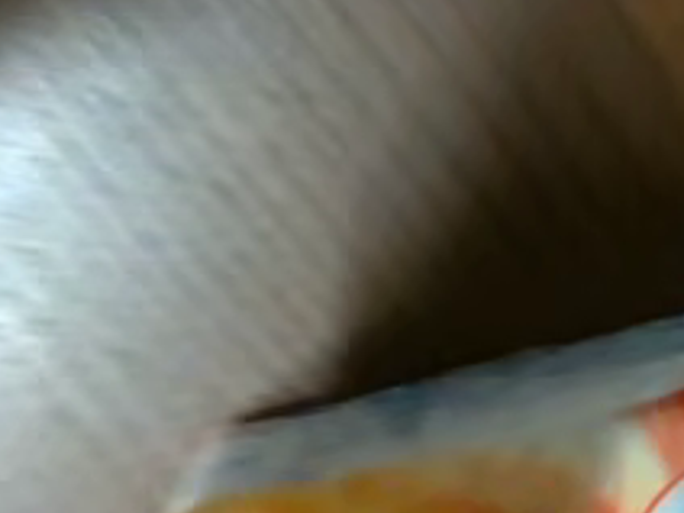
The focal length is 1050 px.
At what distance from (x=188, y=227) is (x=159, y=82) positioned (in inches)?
0.71

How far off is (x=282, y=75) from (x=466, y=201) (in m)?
0.03

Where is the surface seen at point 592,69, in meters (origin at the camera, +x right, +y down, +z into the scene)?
(0.029, -0.022, 0.118)

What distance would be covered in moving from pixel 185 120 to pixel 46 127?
1.7 centimetres

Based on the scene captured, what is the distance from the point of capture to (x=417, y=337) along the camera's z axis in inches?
5.26

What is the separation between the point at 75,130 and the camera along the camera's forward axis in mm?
132

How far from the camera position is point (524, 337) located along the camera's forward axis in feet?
0.43

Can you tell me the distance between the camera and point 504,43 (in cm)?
11.9

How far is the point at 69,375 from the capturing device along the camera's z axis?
5.66 inches

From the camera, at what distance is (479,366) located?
133mm

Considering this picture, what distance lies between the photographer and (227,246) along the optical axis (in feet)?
0.44

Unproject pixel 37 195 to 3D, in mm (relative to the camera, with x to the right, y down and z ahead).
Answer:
(-36, -8, 136)

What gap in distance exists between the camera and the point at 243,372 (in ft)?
0.46

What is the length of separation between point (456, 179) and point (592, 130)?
0.057 ft

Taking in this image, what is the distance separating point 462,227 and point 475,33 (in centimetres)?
2.4

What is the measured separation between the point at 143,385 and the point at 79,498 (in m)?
0.02

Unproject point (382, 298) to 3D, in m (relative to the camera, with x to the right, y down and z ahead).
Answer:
(0.006, 0.005, 0.133)

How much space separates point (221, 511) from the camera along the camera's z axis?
0.12m
